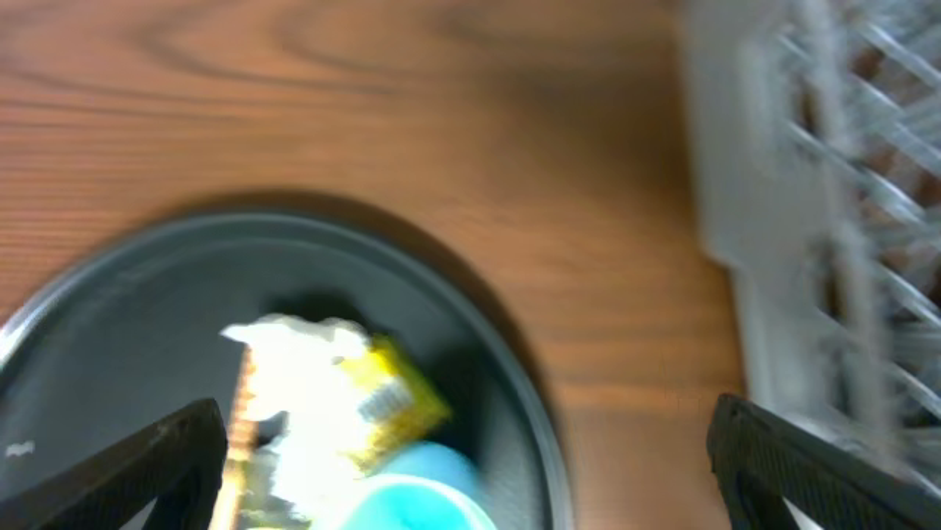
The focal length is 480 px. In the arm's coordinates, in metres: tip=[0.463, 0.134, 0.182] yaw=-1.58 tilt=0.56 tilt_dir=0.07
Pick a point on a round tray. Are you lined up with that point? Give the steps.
Round tray: pixel (115, 352)
Where the gripper would land: (482, 365)
Error right in the picture: about -0.223 m
Error up in the picture: about 0.004 m
Picture right, in the arm's axes = (cos(yaw), sin(yaw)) = (cos(-1.58), sin(-1.58)) = (-0.009, -1.000)
Picture up, in the arm's axes = (-sin(yaw), cos(yaw)) = (1.000, -0.009)
Move = error right * picture right + error up * picture up = -0.223 * (-0.009, -1.000) + 0.004 * (1.000, -0.009) = (0.006, 0.223) m
New position = tip + move = (0.463, 0.134) + (0.006, 0.223) = (0.469, 0.357) m
Distance to move = sqrt(0.006^2 + 0.223^2) = 0.223 m
Lined up (within 0.02 m)? 0.223 >= 0.02, so no
